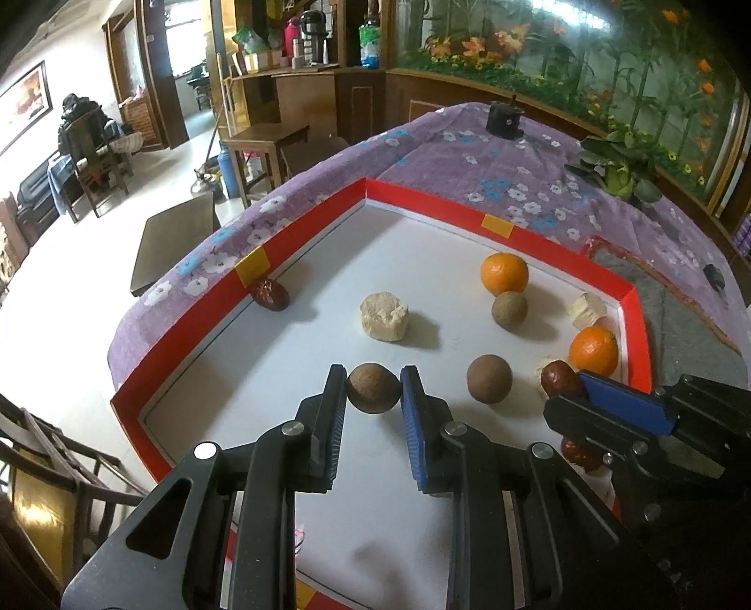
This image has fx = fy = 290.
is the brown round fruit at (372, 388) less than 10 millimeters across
nope
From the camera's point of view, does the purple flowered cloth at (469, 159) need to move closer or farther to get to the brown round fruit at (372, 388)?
closer
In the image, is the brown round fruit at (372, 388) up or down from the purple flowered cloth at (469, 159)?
down
